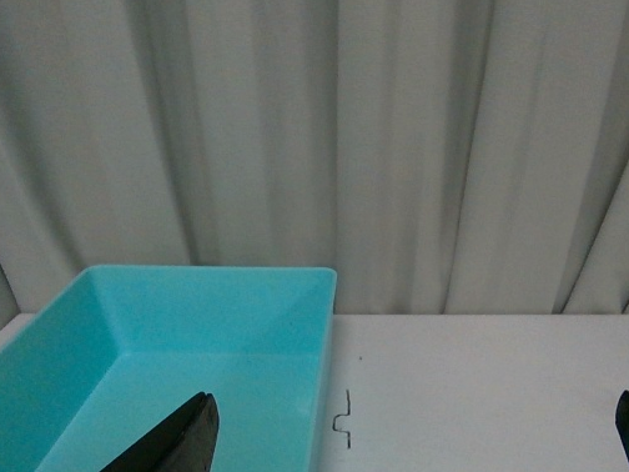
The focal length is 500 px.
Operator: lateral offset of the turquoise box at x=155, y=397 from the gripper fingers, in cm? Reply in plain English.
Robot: 20.5 cm to the left, approximately.
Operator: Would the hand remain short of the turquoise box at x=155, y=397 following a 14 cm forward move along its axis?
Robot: yes
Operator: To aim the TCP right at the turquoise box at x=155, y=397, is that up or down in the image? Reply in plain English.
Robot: Down, in the image.
